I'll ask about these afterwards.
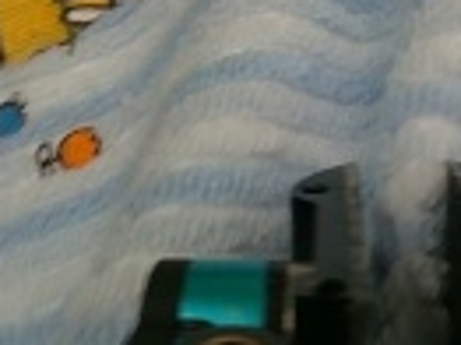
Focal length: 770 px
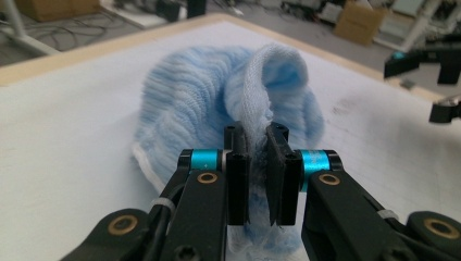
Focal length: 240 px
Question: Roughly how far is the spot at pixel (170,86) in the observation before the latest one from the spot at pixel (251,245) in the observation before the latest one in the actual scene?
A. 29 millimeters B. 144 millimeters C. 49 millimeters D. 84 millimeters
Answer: A. 29 millimeters

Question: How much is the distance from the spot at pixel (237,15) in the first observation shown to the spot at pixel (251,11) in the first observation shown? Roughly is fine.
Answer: 2 millimeters

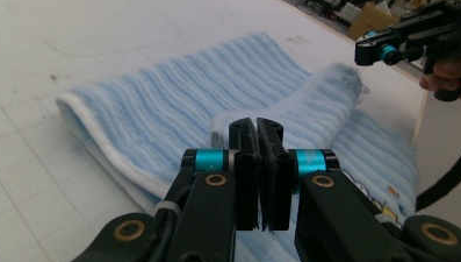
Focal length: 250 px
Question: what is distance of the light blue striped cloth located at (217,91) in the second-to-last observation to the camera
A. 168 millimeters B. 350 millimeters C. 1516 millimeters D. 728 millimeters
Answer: A. 168 millimeters

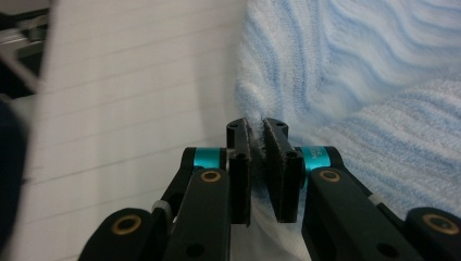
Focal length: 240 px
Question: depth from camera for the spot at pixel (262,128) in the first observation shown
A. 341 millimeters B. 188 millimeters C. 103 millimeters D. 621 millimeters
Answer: C. 103 millimeters

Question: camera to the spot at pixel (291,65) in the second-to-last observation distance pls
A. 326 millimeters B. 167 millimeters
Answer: A. 326 millimeters

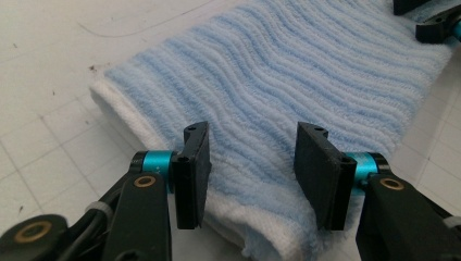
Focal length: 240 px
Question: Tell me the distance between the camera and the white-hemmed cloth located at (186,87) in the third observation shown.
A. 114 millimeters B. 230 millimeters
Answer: B. 230 millimeters

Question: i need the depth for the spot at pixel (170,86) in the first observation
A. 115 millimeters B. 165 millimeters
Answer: A. 115 millimeters

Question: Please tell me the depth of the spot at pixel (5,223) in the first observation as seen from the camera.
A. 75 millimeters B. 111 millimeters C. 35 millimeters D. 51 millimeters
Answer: B. 111 millimeters

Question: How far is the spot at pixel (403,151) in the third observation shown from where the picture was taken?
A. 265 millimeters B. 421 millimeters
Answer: A. 265 millimeters

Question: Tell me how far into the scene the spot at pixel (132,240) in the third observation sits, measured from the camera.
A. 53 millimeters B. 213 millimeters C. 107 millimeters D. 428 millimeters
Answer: A. 53 millimeters

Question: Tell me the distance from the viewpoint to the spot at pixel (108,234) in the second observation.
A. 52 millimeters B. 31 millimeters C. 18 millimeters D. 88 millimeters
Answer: A. 52 millimeters

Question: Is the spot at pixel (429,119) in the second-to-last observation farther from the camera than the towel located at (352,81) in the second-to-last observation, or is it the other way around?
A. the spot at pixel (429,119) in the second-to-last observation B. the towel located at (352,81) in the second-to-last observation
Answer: B. the towel located at (352,81) in the second-to-last observation

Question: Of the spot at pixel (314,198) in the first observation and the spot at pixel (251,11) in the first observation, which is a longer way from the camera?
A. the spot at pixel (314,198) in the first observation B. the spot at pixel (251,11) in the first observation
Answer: B. the spot at pixel (251,11) in the first observation

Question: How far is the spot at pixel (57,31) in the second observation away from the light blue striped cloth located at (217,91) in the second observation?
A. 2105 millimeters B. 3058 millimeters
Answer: A. 2105 millimeters

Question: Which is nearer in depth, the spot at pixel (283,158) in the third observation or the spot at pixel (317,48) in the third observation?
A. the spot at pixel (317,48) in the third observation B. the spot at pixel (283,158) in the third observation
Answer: B. the spot at pixel (283,158) in the third observation

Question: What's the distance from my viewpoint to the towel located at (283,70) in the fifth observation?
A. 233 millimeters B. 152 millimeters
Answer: B. 152 millimeters

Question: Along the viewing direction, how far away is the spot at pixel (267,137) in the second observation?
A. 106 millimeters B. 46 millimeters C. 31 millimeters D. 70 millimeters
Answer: A. 106 millimeters

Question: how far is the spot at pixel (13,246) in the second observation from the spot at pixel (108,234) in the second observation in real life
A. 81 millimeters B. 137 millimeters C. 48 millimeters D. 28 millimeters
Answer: B. 137 millimeters

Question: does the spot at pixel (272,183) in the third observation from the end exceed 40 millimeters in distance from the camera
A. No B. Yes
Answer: B. Yes

